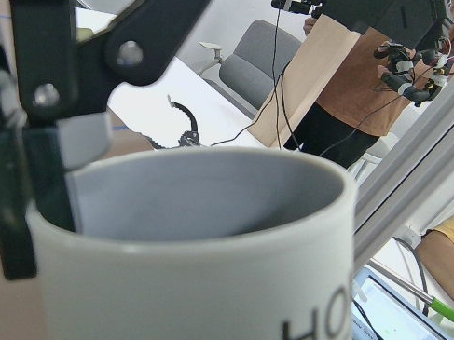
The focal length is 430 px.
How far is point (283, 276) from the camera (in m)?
0.09
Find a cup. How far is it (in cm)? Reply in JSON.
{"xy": [203, 250], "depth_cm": 8.4}
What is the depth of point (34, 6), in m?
0.09
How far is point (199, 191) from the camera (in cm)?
15.7
